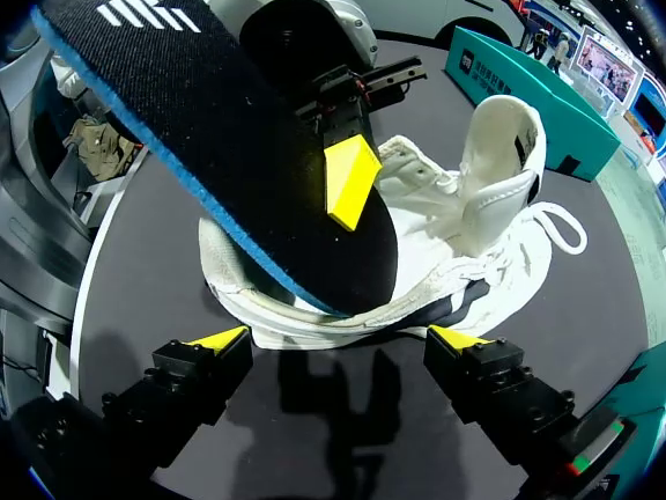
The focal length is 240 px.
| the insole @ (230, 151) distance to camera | 62 mm |
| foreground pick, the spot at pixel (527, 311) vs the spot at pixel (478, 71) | The spot at pixel (527, 311) |
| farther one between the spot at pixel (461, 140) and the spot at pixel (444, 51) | The spot at pixel (444, 51) |
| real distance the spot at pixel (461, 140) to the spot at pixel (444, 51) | 613 mm |
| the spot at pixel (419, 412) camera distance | 157 mm |
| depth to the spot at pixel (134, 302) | 198 mm |
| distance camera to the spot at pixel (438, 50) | 572 mm |
